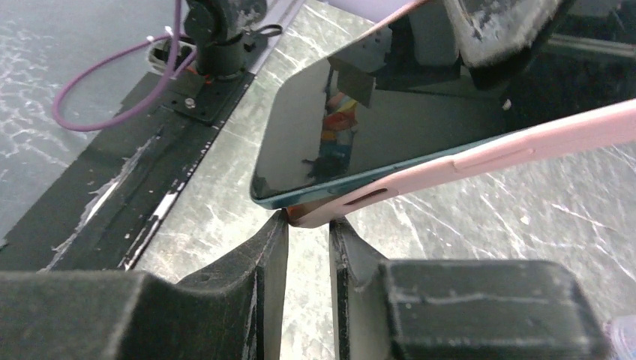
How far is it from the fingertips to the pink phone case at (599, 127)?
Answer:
I estimate 10.8 centimetres.
